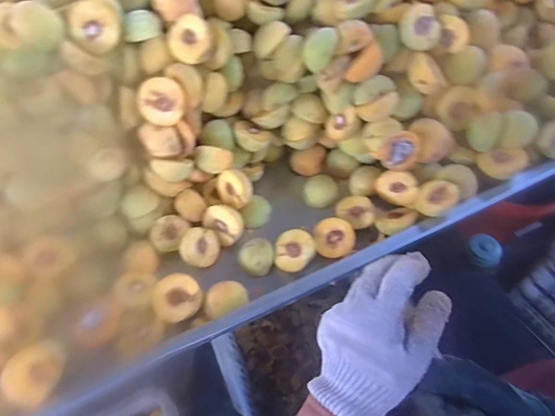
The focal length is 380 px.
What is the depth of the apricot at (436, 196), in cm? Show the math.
Edges: (415, 198), (459, 198)
Physical span ~ 6.8 cm
Span in the image = 459 - 415 = 44 px
Depth = focal length * physical span / span in the image = 380 * 6.8 / 44 = 58.7 cm
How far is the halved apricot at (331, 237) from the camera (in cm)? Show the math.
Edges: (313, 237), (356, 237)
Physical span ~ 6.7 cm
Span in the image = 356 - 313 = 43 px
Depth = focal length * physical span / span in the image = 380 * 6.7 / 43 = 59.2 cm
